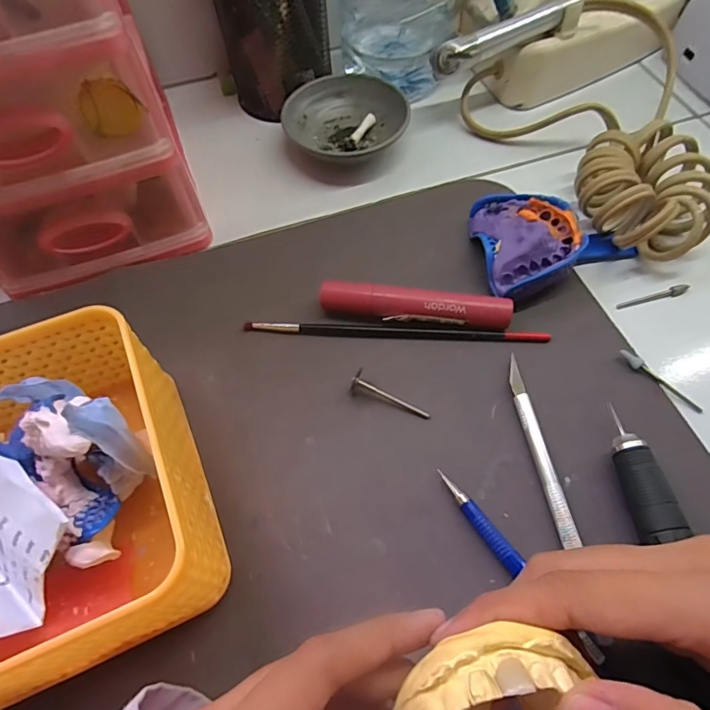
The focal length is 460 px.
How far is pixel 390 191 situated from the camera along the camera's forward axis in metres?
0.340

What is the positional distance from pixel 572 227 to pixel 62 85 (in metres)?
0.269

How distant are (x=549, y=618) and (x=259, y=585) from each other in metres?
0.127

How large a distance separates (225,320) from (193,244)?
6.6 cm

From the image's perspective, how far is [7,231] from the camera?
0.925 feet

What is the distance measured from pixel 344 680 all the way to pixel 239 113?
399mm

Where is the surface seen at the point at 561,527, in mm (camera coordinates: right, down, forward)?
(94, 79, 203)

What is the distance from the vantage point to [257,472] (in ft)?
0.751

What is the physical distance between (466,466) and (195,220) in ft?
0.749

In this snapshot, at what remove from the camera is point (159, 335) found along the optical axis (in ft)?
0.906

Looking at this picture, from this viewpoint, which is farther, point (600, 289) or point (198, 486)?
point (600, 289)

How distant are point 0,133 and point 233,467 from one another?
0.188m

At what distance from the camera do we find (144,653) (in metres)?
0.185

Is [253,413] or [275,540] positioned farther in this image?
[253,413]

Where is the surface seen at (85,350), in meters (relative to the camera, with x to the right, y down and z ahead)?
(-0.127, -0.001, 0.224)

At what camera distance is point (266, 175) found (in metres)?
0.352

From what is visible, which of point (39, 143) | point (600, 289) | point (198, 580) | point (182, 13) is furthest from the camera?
point (182, 13)

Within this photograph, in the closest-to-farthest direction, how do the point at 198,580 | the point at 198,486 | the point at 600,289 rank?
1. the point at 198,580
2. the point at 198,486
3. the point at 600,289

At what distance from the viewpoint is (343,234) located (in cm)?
31.6

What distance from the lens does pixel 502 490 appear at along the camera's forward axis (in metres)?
0.217

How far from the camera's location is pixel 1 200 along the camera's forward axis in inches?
10.22

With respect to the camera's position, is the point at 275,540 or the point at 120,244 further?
the point at 120,244

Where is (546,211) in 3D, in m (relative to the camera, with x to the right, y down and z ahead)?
(0.118, -0.086, 0.290)
